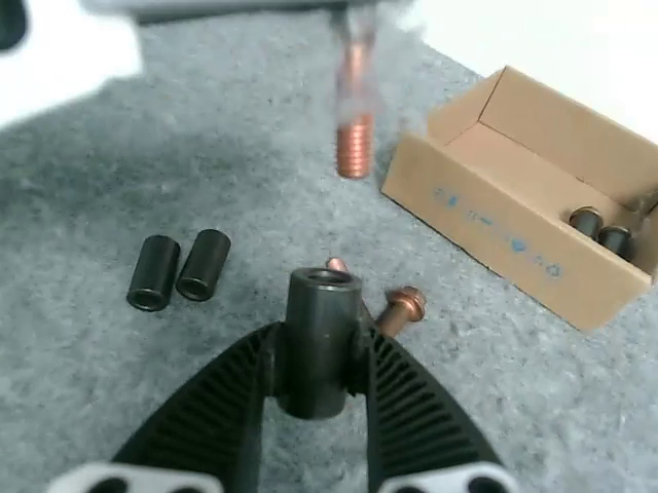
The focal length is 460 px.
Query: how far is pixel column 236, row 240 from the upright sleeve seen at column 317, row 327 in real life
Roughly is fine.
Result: approximately 16cm
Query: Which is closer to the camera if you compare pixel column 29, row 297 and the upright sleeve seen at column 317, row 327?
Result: the upright sleeve seen at column 317, row 327
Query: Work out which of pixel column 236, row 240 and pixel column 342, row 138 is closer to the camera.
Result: pixel column 342, row 138
